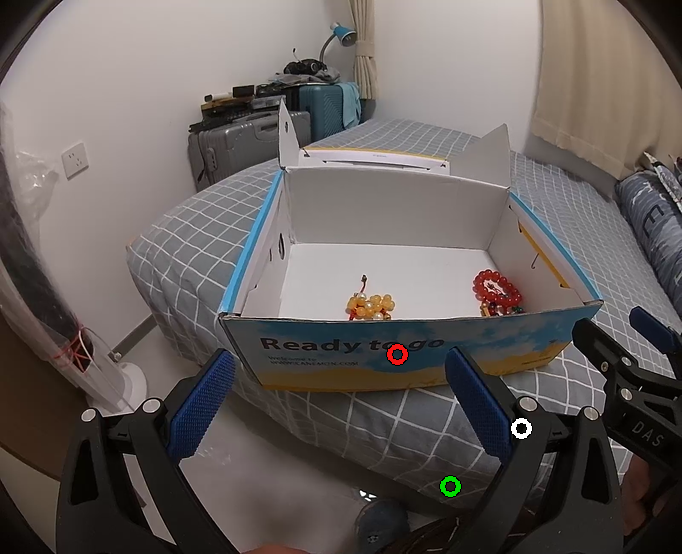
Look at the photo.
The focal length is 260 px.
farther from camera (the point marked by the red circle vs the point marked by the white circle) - the point marked by the red circle
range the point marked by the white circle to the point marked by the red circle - 12.4 centimeters
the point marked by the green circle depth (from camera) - 23.7 centimeters
